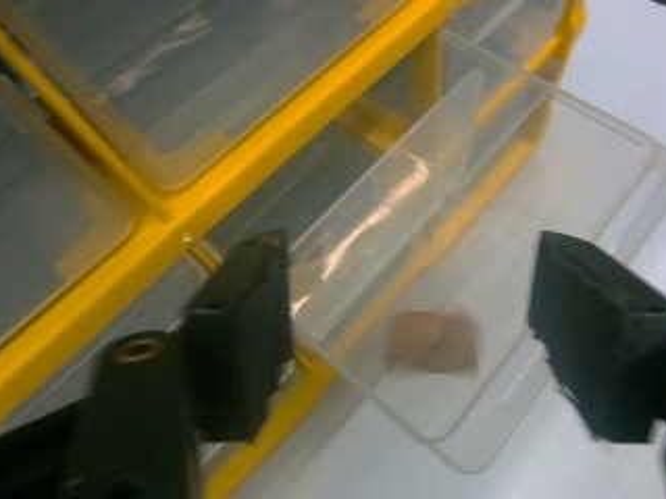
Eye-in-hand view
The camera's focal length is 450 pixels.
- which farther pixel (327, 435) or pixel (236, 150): Pixel (327, 435).
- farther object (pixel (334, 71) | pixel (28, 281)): Pixel (334, 71).
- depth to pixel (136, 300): 13.1 cm.
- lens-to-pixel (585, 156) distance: 35.5 cm.
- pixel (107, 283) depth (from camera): 12.3 cm.
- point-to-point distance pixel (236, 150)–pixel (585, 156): 32.8 cm.
